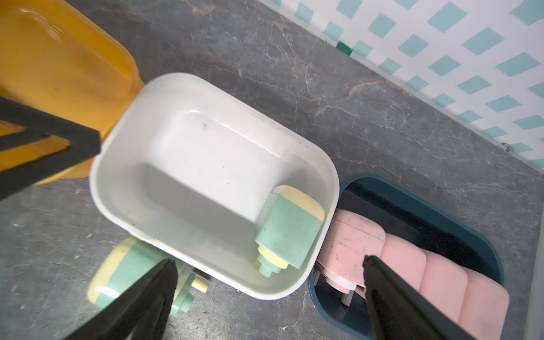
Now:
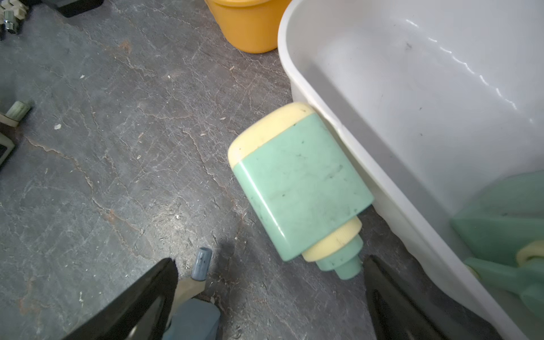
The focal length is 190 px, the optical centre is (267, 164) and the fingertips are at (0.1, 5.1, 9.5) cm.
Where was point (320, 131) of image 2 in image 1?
[138, 257]
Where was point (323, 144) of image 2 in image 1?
[142, 263]
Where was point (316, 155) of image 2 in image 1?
[140, 272]
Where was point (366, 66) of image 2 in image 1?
[183, 149]
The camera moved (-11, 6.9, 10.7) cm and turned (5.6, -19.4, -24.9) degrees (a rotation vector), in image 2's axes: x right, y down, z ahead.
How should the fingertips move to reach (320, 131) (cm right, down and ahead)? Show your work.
Match in image 1: (138, 257)
Lens distortion: small
With the camera's turn undone = (138, 257) rotated by (-5.6, 19.4, 24.9) degrees = (187, 219)
Parallax in x = 187 − 320 = -133 px
Pixels from centre = 187 − 267 = -80 px
Depth = (focal length × move right − pixels from centre × move ahead) ÷ parallax = (190 × (-11) − (-80) × 10.7) ÷ (-133) = (-2090 − (-856)) ÷ (-133) = -1234 ÷ (-133) = 9.3 cm
Right of the camera = (x − centre x) × depth ÷ focal length = (320 − 267) × 9.3 ÷ 190 = 2.6 cm
Down from the camera = (y − centre y) × depth ÷ focal length = (131 − 164) × 9.3 ÷ 190 = -1.6 cm
From the fingertips = (right, down, depth) − fingertips = (2.6, -1.6, 9.3) − (0.1, 5.1, 9.5) = (2.5, -6.7, -0.2) cm
Would closing now pinch that exact spot? no
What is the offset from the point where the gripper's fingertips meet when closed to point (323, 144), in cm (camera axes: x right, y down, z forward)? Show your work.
Match in image 1: (142, 263)
Lens distortion: small
With the camera's turn undone = (142, 263) rotated by (-5.6, 19.4, 24.9) degrees = (187, 226)
Parallax in x = 187 − 323 = -136 px
Pixels from centre = 187 − 267 = -80 px
Depth = (focal length × move right − pixels from centre × move ahead) ÷ parallax = (190 × (-11) − (-80) × 10.7) ÷ (-136) = (-2090 − (-856)) ÷ (-136) = -1234 ÷ (-136) = 9.1 cm
Right of the camera = (x − centre x) × depth ÷ focal length = (323 − 267) × 9.1 ÷ 190 = 2.7 cm
Down from the camera = (y − centre y) × depth ÷ focal length = (144 − 164) × 9.1 ÷ 190 = -1.0 cm
From the fingertips = (right, down, depth) − fingertips = (2.7, -1.0, 9.1) − (0.1, 5.1, 9.5) = (2.6, -6.1, -0.4) cm
Would closing now pinch that exact spot? no
